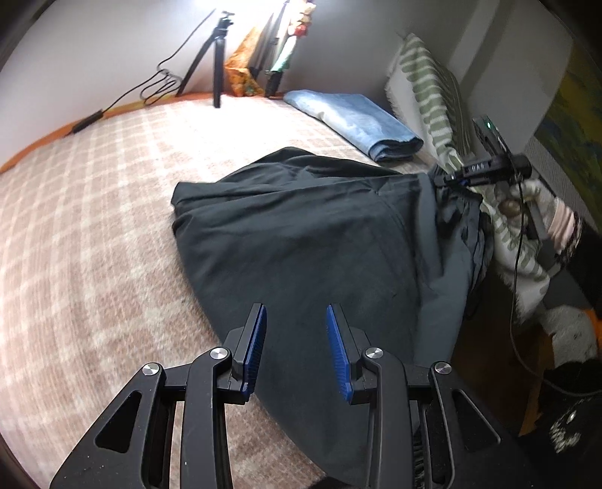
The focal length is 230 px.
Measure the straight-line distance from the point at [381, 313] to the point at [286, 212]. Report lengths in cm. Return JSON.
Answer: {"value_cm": 11.2}
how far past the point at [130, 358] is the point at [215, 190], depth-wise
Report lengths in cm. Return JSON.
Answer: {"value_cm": 7.2}
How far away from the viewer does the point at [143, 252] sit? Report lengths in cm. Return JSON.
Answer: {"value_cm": 15.3}
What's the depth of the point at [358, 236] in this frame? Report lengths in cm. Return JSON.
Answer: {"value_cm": 20.2}
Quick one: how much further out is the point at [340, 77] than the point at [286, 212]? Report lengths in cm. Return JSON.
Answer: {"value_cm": 34.8}
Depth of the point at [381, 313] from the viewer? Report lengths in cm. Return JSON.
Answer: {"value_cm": 16.8}
